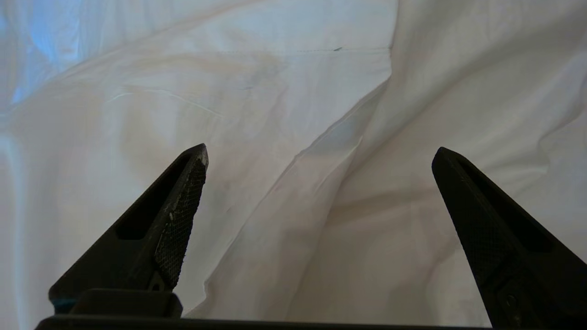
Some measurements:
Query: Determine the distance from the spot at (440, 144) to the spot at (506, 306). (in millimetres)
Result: It comes to 121mm.
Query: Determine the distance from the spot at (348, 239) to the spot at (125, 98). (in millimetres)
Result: It comes to 160mm.
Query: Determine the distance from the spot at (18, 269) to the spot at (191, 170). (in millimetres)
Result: It comes to 103mm.
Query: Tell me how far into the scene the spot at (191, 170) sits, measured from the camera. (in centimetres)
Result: Close to 10.8cm.
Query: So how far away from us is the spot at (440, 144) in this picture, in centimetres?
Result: 18.5cm, roughly.
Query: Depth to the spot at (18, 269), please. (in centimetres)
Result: Estimated at 13.4cm.
